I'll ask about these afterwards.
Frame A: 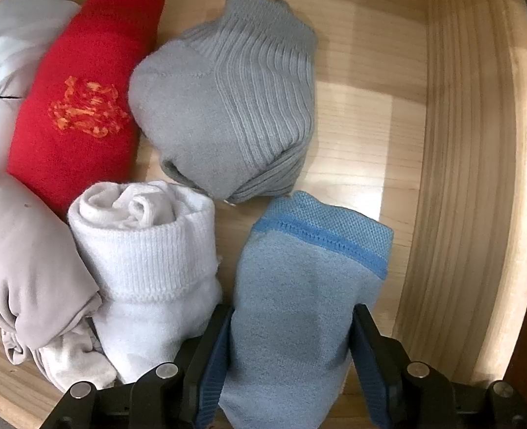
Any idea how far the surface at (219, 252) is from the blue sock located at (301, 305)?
1.9 in.
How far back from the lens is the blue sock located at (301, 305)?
3.9 in.
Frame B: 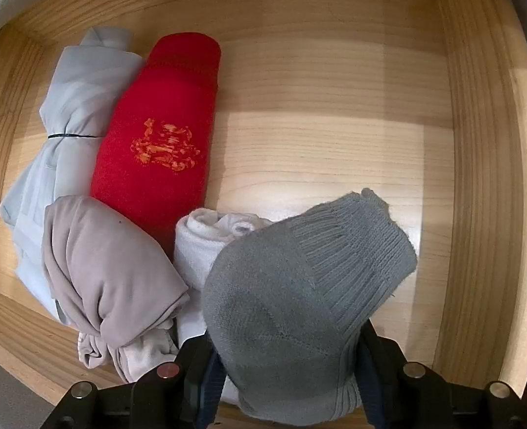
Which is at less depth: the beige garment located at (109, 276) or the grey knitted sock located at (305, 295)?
The grey knitted sock.
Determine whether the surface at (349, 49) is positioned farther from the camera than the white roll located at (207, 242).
Yes.
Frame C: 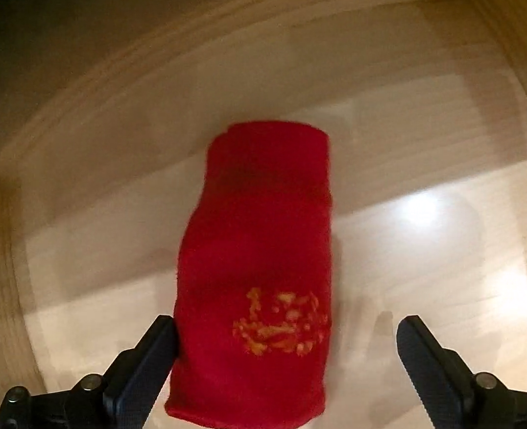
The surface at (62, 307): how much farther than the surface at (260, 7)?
1.0 in.
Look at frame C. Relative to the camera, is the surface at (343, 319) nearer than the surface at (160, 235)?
Yes.
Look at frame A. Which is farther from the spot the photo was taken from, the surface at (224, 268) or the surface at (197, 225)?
The surface at (224, 268).
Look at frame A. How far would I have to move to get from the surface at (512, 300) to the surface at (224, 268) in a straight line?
4.5 in.
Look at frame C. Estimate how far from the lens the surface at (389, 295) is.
5.3 in.
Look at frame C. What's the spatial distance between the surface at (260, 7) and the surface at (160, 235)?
6.0 in.
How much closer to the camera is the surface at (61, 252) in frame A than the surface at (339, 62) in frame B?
3.6 in.
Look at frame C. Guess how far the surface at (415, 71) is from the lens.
5.4 in.
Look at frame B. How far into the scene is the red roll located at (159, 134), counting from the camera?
6.3 in.
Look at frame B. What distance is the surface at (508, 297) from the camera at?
3.2 in.
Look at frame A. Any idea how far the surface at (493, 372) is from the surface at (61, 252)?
5.5 in.
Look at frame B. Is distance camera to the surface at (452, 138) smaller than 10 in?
Yes.
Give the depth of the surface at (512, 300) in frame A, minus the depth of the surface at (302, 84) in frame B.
-4.7 in.
